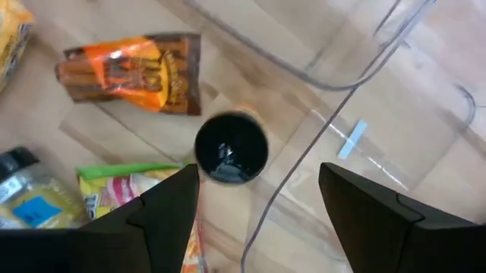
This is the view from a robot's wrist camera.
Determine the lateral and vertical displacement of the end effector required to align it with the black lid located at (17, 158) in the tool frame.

left: 22.2 cm, down: 4.5 cm

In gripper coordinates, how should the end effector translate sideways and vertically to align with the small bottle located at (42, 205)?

left: 19.3 cm, down: 8.3 cm

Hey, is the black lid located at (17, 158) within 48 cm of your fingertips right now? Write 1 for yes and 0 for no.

1

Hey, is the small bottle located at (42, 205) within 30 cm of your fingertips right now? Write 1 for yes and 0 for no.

1

